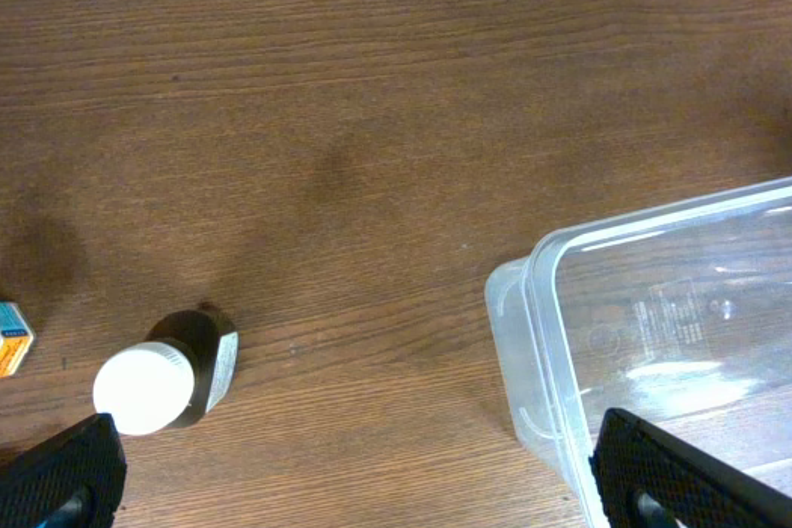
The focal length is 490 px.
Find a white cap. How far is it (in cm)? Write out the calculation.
Position in the image: (145, 377)
Endpoints: (113, 356), (176, 418)
Size in pixels = sqrt((176 - 113)^2 + (418 - 356)^2) = 88 px
Actual size: about 3.0 cm
Distance = focal length * actual size / size in pixels = 490 * 3.0 / 88 = 16.7 cm
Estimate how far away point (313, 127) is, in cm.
29.3
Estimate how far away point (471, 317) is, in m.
0.290
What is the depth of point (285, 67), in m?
0.295
